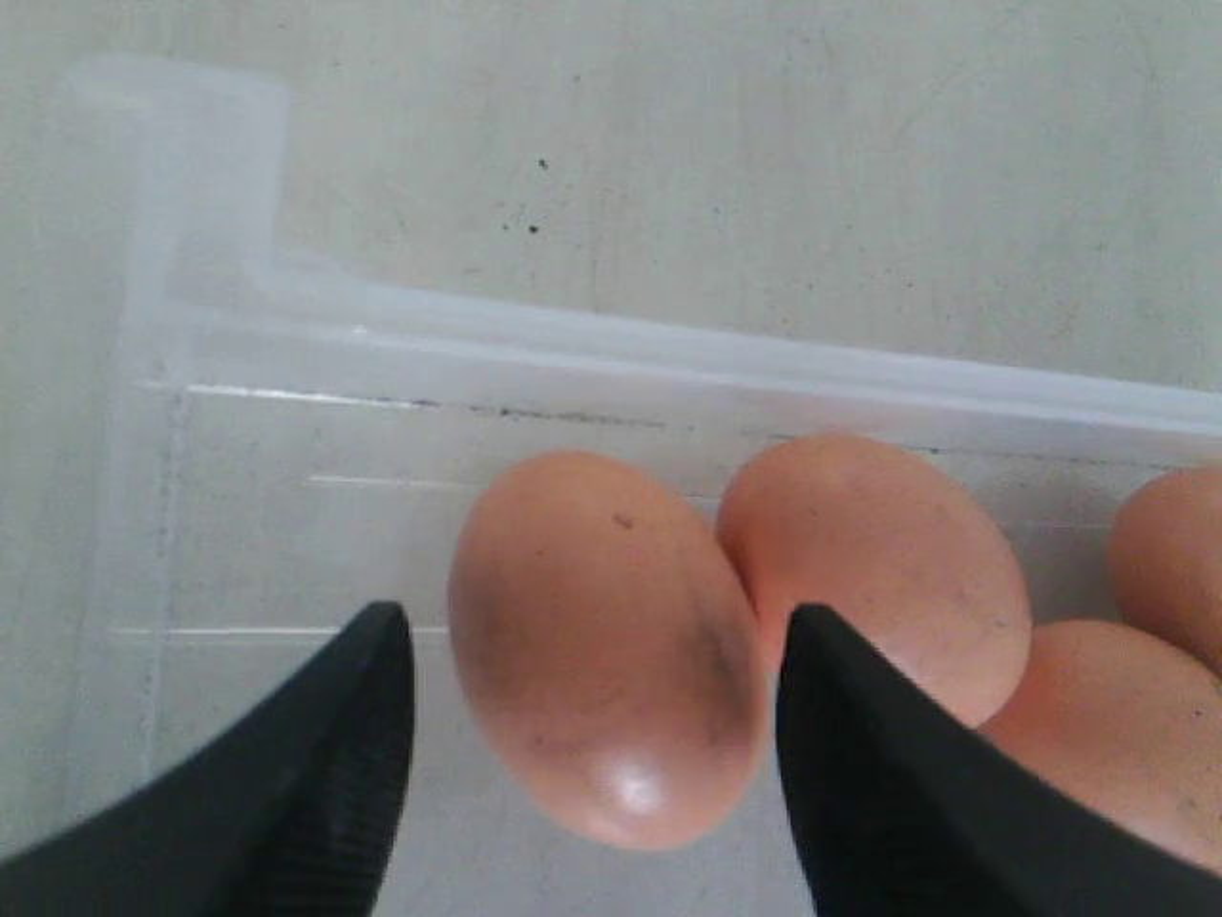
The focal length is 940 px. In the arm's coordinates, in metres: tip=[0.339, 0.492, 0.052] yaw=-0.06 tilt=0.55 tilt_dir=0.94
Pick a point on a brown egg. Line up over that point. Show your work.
Brown egg: pixel (604, 639)
Where the gripper would land: (603, 666)
Gap right in the picture ≈ -0.001 m
Gap up in the picture ≈ 0.004 m
Picture right, in the arm's axes = (cos(yaw), sin(yaw)) = (cos(-0.06), sin(-0.06)) = (0.998, -0.060)
Picture up, in the arm's axes = (-sin(yaw), cos(yaw)) = (0.060, 0.998)
Move = gap right * picture right + gap up * picture up = -0.001 * (0.998, -0.060) + 0.004 * (0.060, 0.998) = (-0.001, 0.004) m
New position = tip + move = (0.339, 0.492) + (-0.001, 0.004) = (0.338, 0.496) m
Length of the move = sqrt((-0.001)^2 + 0.004^2) = 0.004 m
Already lined up (within 0.02 m)? 0.004 < 0.02, so yes
